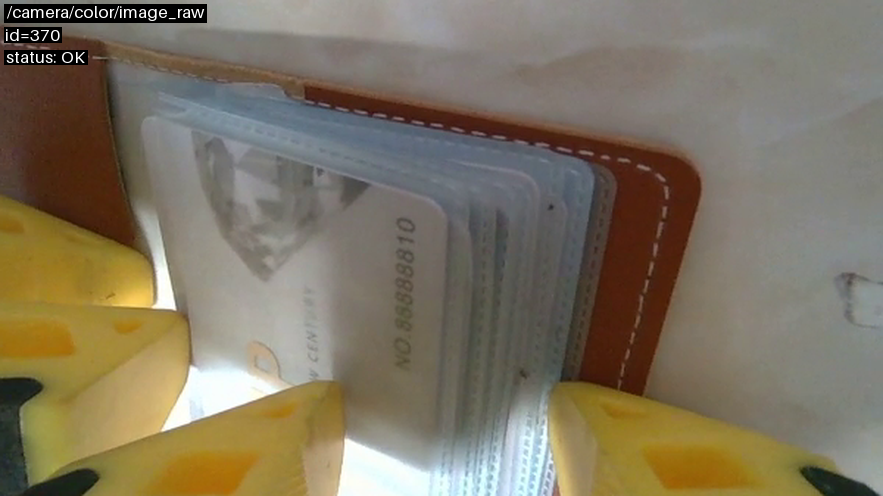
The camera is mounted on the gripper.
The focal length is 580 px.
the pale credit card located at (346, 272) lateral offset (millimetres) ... left: 15
